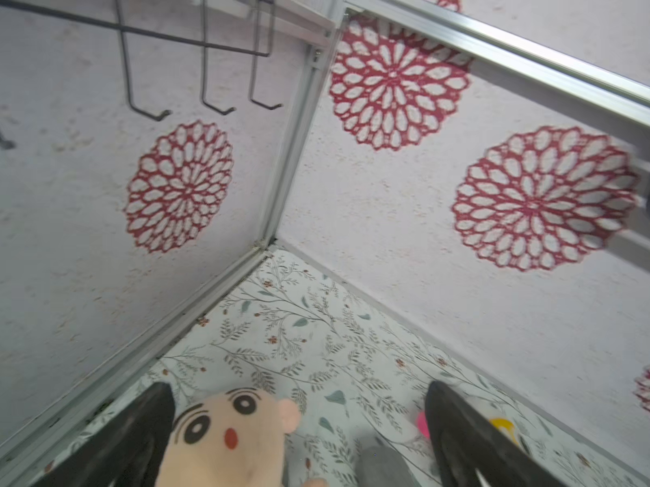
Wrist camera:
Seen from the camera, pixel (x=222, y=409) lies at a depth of 24 cm.
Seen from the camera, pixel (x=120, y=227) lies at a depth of 26 cm.
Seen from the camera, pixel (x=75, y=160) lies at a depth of 20 cm.
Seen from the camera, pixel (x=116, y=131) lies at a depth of 22 cm.
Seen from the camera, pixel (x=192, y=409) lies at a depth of 25 cm.
